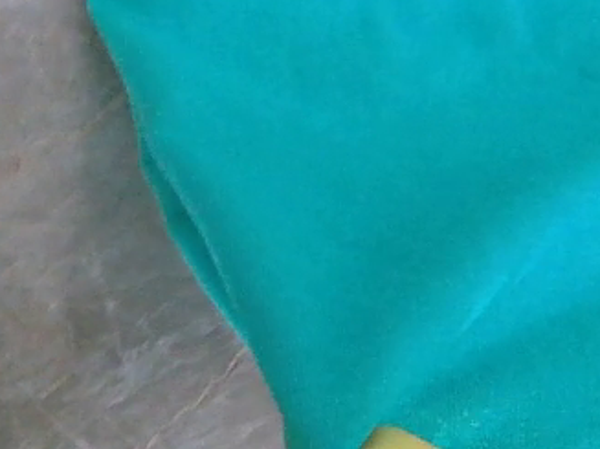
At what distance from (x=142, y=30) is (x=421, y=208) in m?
0.090

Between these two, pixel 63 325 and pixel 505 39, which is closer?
pixel 63 325

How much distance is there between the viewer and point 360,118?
0.215 meters

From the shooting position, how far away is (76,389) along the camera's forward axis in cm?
18.7

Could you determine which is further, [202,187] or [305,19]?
[305,19]

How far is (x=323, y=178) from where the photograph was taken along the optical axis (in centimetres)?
19.8

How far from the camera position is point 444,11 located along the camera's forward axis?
0.234 m

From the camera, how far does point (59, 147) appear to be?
0.622 ft

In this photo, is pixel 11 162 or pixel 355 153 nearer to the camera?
pixel 11 162

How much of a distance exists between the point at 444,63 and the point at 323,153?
0.191 feet

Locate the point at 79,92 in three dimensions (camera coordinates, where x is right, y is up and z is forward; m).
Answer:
(-0.058, 0.035, 0.193)

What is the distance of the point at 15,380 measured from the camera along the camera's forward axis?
18.2 cm

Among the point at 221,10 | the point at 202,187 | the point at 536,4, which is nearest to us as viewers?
the point at 202,187

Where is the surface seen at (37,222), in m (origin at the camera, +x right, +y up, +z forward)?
(-0.066, 0.001, 0.186)

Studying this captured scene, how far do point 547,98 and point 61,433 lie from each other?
7.00 inches

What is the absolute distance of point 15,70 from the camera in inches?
7.34

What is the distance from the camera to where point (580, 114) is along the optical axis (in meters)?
0.231

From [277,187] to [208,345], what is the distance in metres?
0.049

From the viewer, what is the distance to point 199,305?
202 mm

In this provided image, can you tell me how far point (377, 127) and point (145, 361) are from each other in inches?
3.70

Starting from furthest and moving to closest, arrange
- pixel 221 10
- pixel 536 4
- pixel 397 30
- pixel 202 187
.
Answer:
pixel 536 4 → pixel 397 30 → pixel 221 10 → pixel 202 187

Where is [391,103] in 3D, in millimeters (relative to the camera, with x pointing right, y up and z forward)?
(28, 37, 220)

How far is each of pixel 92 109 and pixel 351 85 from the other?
7.5cm
